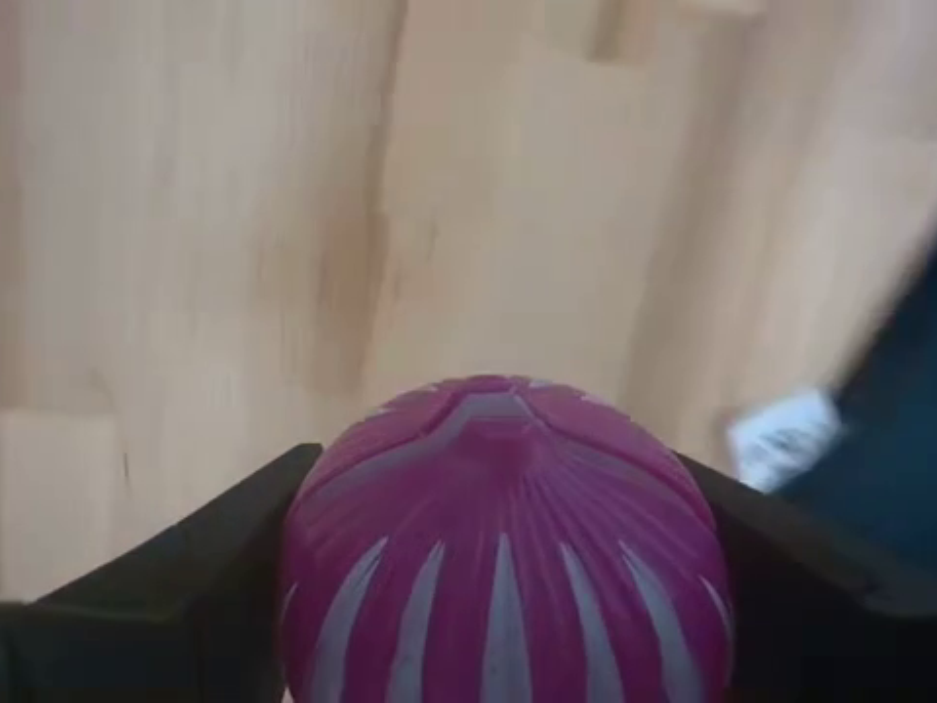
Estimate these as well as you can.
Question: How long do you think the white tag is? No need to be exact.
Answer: 5 cm.

